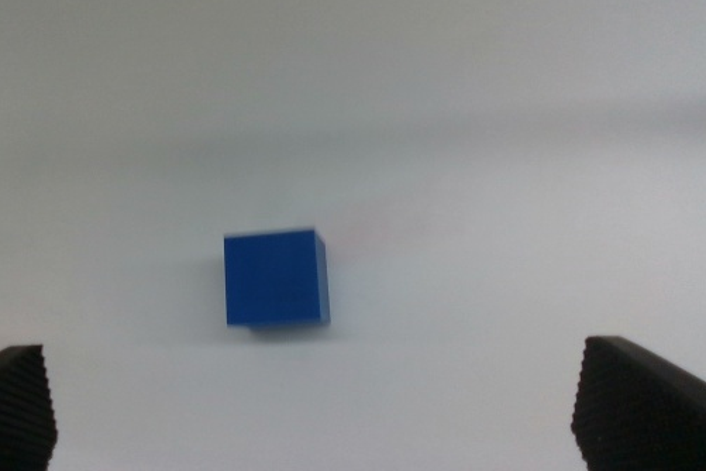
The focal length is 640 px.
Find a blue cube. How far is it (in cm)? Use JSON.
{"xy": [278, 294], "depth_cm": 33.4}
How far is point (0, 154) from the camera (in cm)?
42.8
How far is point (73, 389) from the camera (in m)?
0.388
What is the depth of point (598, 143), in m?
0.377
